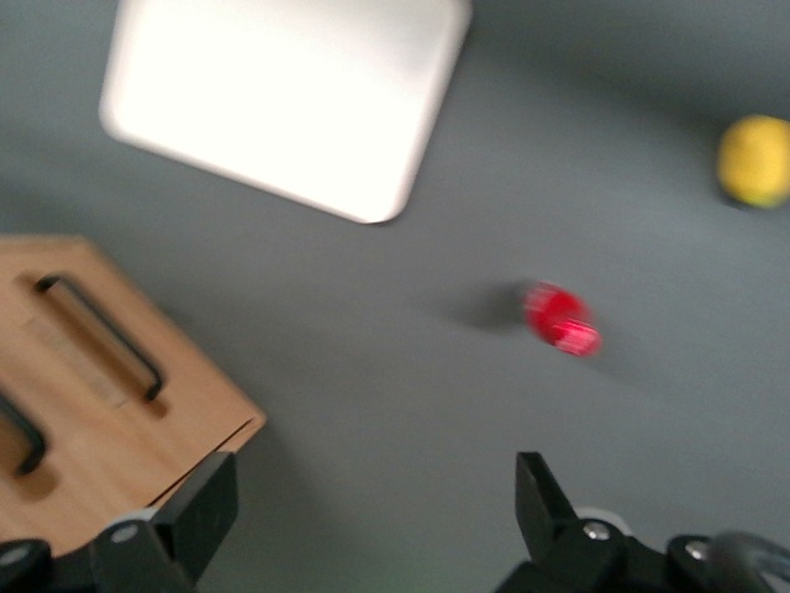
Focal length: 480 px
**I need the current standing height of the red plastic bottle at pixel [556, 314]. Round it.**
0.17 m

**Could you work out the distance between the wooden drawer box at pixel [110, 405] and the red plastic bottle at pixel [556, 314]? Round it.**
0.43 m

